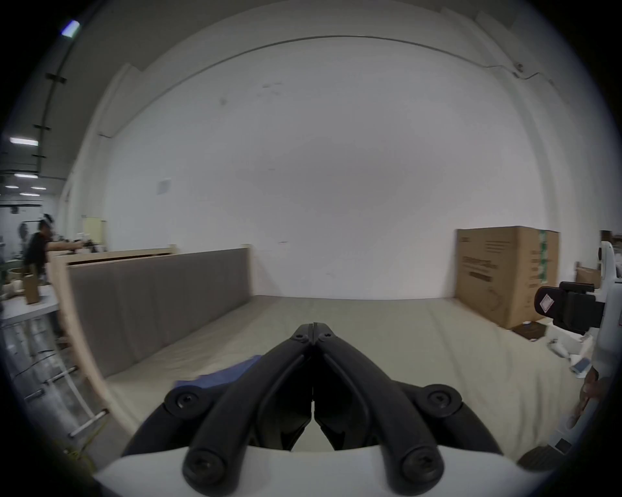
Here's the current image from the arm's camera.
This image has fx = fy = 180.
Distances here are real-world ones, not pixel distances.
[request] Find the distance between point x=360, y=287 and point x=224, y=183.
[reply] roughly 1.34 m
[request] Find the distance between point x=192, y=174 and point x=316, y=274.
[reply] roughly 1.46 m
[request] Find the distance between point x=346, y=227 and point x=321, y=160.
[reply] roughly 0.51 m
[request] Let me know the depth of point x=192, y=174.
[reply] roughly 1.41 m
[request] Depth estimate for point x=346, y=227, please.
[reply] roughly 1.22 m
[request] Estimate how far from the lens point x=360, y=287 is.
[reply] roughly 1.22 m
[request] Report the depth value at point x=321, y=160.
[reply] roughly 1.22 m
[request] Tell me if point x=224, y=183 is beyond 2 m from the camera.
[reply] no
